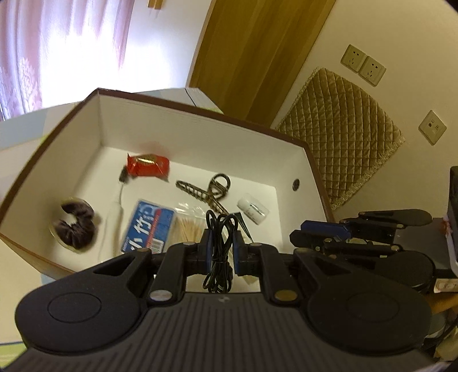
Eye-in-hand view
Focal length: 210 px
Input: Sorting by position in the frame with the lowest in the image listed first, which of the red snack packet at x=150, y=164 or the blue packet at x=150, y=225 comes first?
Output: the blue packet
Input: To bring the red snack packet at x=150, y=164 to the middle of the view, should the image content be dragged left or right?
Output: right
